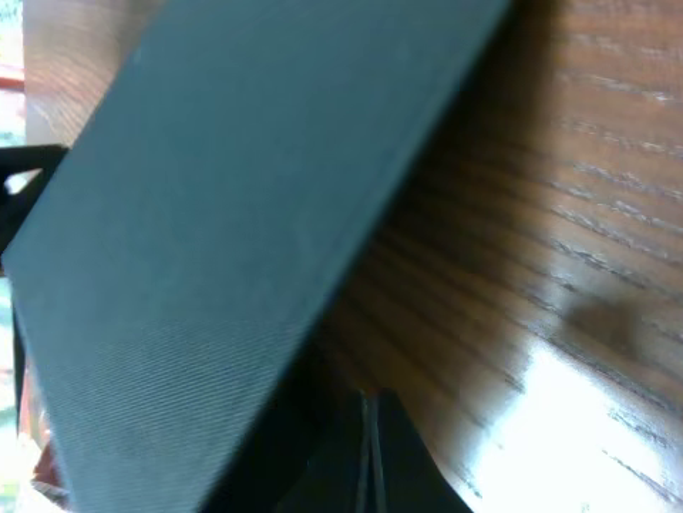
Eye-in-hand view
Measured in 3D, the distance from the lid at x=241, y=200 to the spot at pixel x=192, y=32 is 11 cm.
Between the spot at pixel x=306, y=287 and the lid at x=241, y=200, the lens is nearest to the spot at pixel x=306, y=287.
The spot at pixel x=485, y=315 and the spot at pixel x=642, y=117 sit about 6 cm from each other.
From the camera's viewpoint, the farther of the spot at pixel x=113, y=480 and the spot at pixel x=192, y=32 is the spot at pixel x=192, y=32.
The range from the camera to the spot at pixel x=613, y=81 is 9 cm.
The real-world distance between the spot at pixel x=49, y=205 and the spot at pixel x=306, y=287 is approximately 18 cm.
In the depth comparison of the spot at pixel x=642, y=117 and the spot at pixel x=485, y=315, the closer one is the spot at pixel x=642, y=117.
